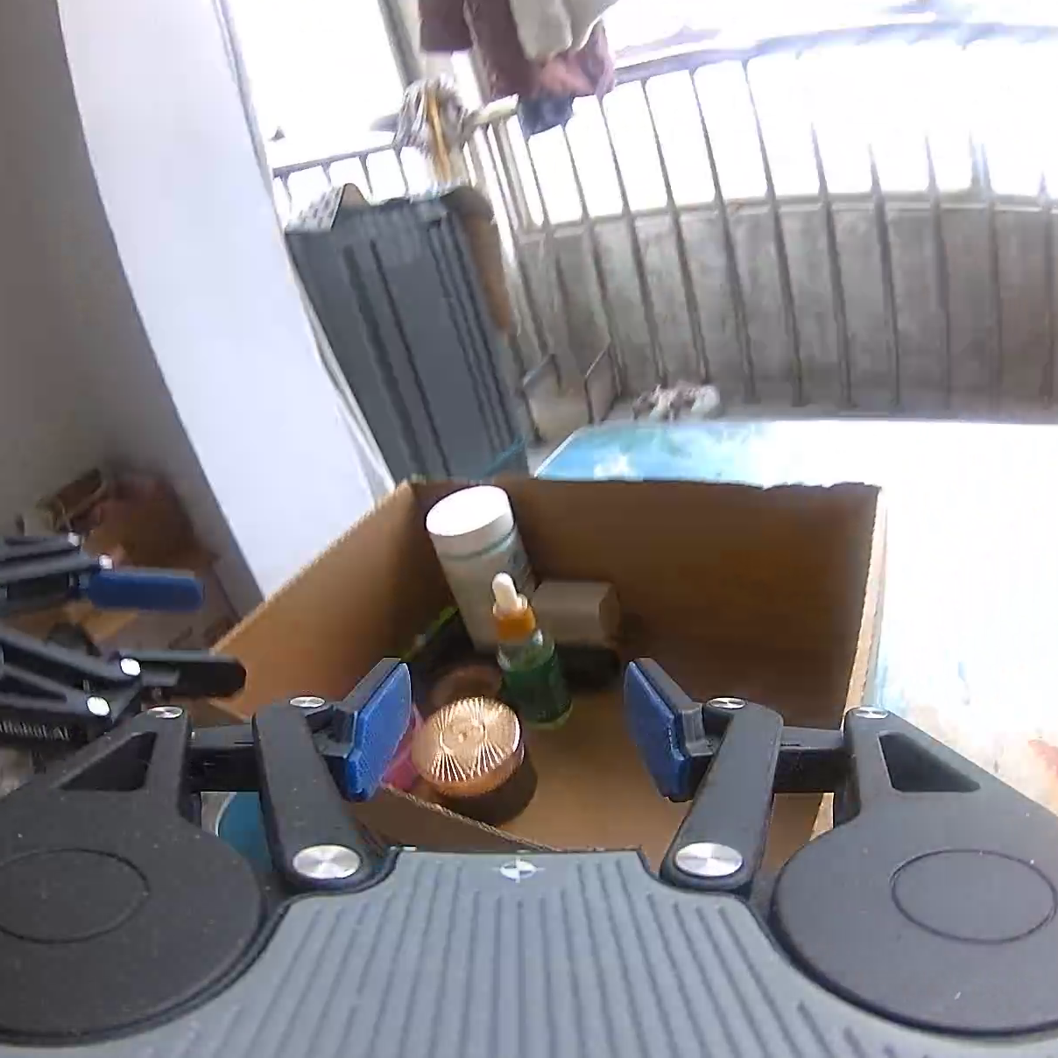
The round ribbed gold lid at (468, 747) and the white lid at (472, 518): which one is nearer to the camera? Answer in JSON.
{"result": "round ribbed gold lid"}
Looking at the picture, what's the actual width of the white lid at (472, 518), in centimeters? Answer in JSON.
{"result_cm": 5.2}
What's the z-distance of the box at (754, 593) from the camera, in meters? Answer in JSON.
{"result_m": 0.380}
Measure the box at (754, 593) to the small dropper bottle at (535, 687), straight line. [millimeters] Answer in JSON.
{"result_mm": 143}
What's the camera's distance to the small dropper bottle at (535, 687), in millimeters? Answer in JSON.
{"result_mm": 365}
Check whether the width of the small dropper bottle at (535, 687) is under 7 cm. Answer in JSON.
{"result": true}
